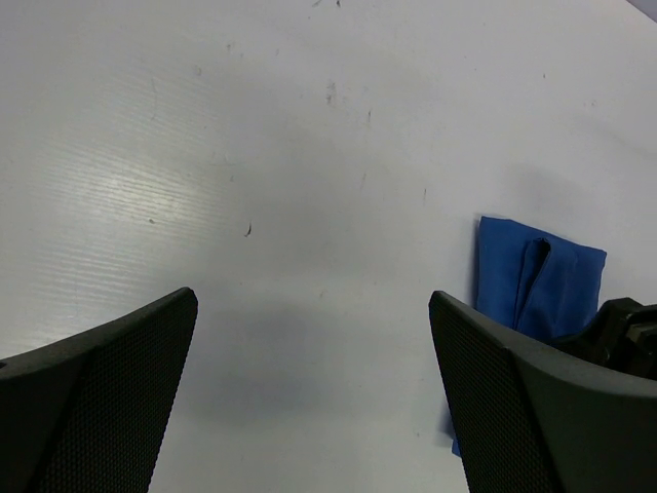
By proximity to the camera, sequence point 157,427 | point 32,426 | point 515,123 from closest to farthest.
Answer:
point 32,426
point 157,427
point 515,123

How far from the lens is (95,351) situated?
0.282ft

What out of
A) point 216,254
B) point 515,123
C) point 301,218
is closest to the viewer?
point 216,254

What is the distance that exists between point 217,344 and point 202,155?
0.14 metres

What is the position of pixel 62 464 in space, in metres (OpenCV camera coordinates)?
(-0.051, 0.041, 0.076)

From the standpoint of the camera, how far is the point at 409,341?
0.36 metres

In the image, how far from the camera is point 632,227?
486mm

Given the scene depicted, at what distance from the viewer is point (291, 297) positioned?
12.60 inches

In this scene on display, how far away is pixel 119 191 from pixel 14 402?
0.24 metres

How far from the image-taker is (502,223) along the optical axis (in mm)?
380

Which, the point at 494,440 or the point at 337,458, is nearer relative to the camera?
the point at 494,440

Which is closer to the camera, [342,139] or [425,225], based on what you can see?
[342,139]

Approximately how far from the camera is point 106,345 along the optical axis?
0.09 metres

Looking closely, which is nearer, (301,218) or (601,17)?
(301,218)

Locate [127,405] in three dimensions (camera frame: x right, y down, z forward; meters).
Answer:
(-0.050, 0.039, 0.099)

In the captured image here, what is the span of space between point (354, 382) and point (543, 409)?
0.28 metres

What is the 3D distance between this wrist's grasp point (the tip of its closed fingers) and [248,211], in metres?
0.17

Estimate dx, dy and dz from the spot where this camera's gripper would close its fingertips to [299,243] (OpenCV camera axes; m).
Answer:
(-0.016, -0.022, 0.173)

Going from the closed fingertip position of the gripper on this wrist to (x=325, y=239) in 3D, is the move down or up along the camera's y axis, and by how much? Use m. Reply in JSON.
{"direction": "up", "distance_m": 0.025}

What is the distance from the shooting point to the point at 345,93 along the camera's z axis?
0.34 m

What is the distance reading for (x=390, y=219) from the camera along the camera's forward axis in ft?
1.16

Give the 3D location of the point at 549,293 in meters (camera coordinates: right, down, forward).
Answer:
(0.207, 0.041, 0.371)

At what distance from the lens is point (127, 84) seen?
0.28m

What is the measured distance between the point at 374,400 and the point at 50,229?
0.913ft

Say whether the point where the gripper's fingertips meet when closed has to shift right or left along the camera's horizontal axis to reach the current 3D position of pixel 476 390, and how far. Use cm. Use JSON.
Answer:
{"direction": "right", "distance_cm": 4.4}

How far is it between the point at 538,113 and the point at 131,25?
0.39 m

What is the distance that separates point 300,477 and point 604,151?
479mm
